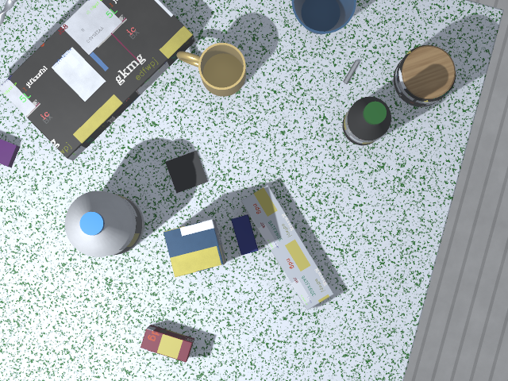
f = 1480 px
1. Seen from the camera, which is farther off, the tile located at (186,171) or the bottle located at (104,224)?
The tile
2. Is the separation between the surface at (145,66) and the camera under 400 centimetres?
Yes
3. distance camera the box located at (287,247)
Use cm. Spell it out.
Two hundred fifteen centimetres
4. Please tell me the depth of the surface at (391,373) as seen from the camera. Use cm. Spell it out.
Two hundred eighteen centimetres
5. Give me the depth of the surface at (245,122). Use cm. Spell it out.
Two hundred nineteen centimetres
